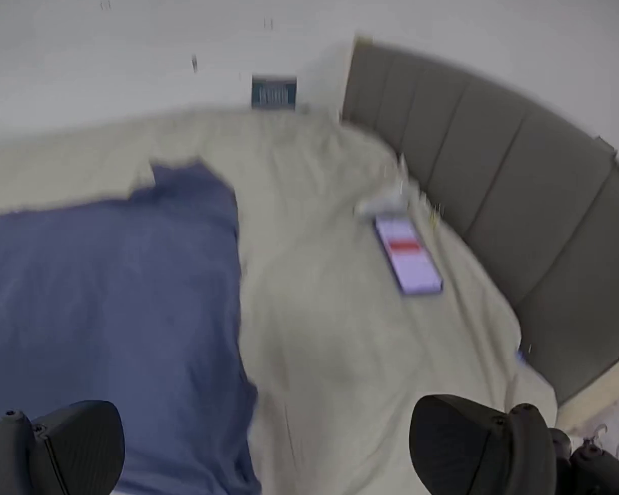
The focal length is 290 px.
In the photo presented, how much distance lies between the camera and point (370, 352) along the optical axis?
34.0cm

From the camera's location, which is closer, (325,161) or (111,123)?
(325,161)

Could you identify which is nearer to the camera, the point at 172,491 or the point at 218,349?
the point at 172,491

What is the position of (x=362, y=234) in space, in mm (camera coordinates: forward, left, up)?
(499, -94, 23)

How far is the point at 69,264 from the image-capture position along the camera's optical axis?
0.339m

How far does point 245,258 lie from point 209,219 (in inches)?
3.63

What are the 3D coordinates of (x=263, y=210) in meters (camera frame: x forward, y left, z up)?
(0.507, 0.082, 0.067)

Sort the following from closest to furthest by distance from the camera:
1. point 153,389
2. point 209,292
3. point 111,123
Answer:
point 153,389 < point 209,292 < point 111,123

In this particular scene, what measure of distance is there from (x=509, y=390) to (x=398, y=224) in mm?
340

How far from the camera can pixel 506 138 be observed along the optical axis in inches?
14.82

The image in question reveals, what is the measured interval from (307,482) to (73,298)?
14.83 inches

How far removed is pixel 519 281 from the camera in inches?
14.34

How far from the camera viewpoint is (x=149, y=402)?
23.5cm

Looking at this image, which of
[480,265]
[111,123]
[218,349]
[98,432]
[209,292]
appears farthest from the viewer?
[111,123]

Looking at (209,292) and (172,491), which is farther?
(209,292)

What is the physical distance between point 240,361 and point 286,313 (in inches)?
3.44

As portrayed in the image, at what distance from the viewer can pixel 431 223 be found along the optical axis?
0.523 m

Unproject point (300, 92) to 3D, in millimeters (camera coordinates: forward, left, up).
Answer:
(1067, 19, 633)

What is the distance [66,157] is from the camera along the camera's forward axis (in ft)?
1.970

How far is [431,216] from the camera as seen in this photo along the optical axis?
52.9 cm

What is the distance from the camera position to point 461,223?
19.47 inches

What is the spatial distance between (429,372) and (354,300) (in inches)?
5.57

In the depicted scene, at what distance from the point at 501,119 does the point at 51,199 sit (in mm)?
889
